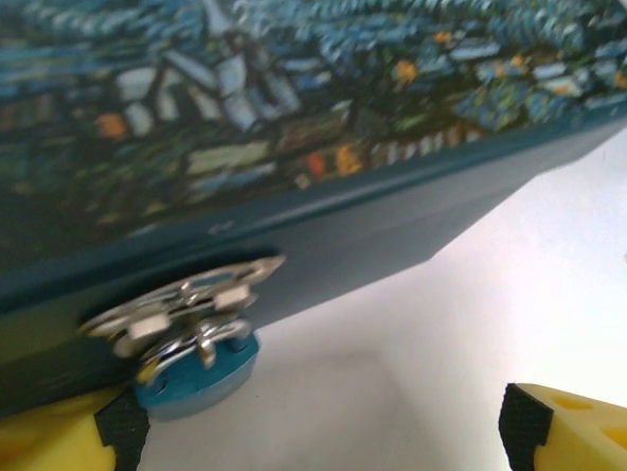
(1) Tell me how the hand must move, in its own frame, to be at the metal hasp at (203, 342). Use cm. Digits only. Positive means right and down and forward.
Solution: -2.1, -2.5, -1.0
